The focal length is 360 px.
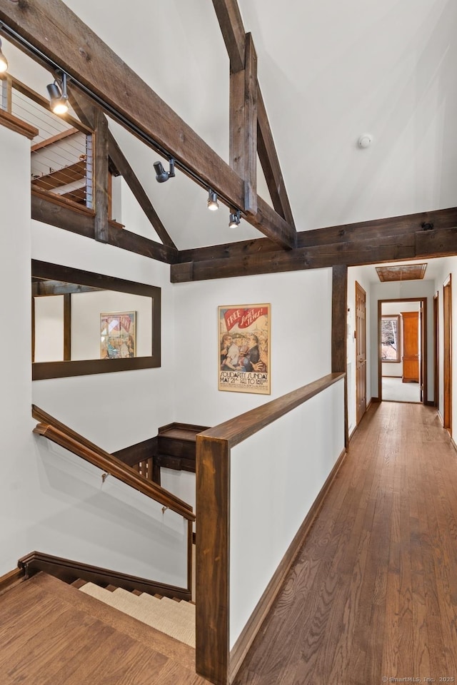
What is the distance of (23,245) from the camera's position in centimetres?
228

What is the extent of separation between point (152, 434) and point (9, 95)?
375 centimetres

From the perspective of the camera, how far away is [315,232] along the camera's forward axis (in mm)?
4250

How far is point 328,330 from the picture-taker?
13.7 ft

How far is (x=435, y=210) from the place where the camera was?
3633mm

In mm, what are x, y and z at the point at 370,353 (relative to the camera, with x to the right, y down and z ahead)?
(2915, 226, 7367)

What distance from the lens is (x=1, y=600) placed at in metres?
1.92

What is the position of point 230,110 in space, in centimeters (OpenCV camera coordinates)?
(2, -182, 282)

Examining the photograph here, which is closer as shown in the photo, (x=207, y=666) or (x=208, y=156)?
(x=207, y=666)

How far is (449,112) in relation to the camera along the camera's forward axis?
9.83ft

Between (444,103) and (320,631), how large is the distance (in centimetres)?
378

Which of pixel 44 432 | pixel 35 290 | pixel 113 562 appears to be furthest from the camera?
pixel 35 290

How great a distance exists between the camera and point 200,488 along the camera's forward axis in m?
1.34

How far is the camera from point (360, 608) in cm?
175

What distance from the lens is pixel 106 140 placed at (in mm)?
3799

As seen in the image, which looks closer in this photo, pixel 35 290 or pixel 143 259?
pixel 35 290

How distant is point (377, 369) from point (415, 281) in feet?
6.27

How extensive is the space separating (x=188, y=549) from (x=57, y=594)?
1.78 meters

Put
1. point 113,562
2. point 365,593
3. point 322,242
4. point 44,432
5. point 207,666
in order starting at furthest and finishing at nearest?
point 322,242 > point 113,562 > point 44,432 > point 365,593 > point 207,666

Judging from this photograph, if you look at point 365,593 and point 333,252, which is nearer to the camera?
point 365,593

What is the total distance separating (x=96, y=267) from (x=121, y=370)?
119 cm

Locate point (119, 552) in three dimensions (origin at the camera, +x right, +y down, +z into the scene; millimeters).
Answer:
(-913, 1763, 3020)

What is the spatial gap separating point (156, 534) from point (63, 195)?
12.9 ft
